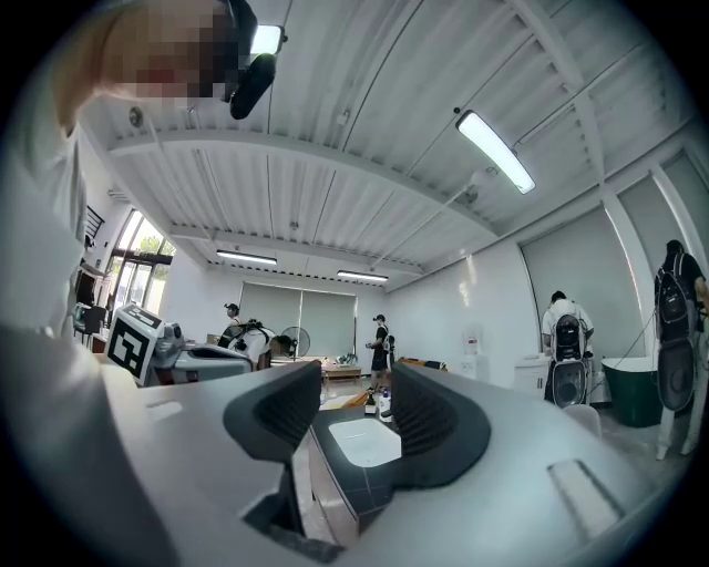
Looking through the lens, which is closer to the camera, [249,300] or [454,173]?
[454,173]

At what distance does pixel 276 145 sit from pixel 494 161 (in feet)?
5.936

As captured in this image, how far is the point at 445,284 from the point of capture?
3314 mm

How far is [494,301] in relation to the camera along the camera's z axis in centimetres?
230.5

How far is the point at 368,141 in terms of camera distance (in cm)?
122.2

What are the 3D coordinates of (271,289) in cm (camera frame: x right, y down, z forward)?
(-234.5, 23.2, 435.9)

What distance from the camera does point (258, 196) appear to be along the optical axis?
1.829m

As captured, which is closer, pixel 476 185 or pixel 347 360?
pixel 476 185

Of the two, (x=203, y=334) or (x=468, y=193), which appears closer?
(x=468, y=193)

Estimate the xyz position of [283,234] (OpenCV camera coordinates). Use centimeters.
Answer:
(-124.4, -80.0, 265.3)

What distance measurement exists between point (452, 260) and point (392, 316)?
2500mm

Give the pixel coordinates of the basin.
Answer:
[365,440]

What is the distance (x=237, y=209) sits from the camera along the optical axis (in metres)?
2.022

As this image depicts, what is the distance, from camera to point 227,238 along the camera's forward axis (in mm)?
2463

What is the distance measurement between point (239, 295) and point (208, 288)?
956 millimetres

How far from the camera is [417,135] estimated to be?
1131 millimetres

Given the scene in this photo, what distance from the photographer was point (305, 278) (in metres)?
4.693

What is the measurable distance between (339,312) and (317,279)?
116.6cm
